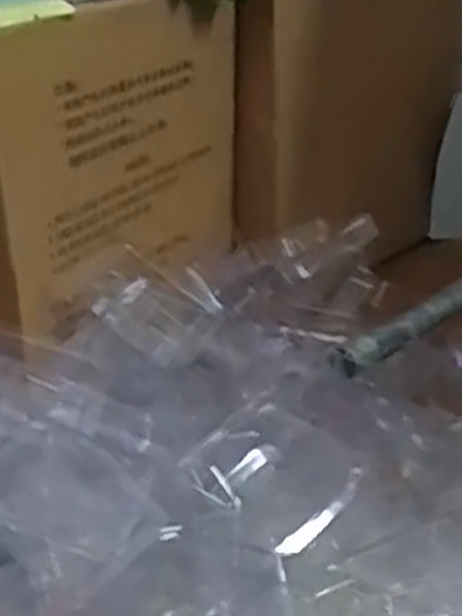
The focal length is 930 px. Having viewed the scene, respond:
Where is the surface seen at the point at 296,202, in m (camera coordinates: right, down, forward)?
(0.057, -0.089, 0.829)

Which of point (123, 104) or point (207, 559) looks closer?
point (207, 559)

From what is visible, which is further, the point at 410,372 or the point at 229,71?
the point at 229,71

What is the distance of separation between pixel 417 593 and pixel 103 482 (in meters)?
0.205

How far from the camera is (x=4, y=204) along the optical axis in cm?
59.6

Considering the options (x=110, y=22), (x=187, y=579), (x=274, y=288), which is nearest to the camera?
(x=187, y=579)

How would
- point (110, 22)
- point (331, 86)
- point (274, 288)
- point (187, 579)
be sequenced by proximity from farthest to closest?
point (331, 86), point (274, 288), point (110, 22), point (187, 579)

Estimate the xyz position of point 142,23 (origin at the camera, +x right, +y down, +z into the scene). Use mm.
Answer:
(-62, -195, 686)

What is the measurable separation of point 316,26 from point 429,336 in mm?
267

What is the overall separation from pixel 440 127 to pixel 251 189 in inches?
10.28

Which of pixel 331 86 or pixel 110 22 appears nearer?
pixel 110 22

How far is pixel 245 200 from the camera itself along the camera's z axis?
2.713ft

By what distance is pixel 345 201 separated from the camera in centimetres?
88.5

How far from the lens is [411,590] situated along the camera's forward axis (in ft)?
1.643

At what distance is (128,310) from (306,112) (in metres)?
0.261

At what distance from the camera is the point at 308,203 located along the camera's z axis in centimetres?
84.2

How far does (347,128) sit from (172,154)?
19.4 centimetres

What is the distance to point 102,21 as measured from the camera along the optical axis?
0.644 m

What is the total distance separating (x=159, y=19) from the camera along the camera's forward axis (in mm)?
699

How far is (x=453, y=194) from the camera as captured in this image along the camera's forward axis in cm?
103.5

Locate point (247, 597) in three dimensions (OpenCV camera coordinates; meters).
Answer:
(0.010, 0.160, 0.499)

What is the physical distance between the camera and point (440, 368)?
71.0 centimetres

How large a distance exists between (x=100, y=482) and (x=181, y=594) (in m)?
0.110
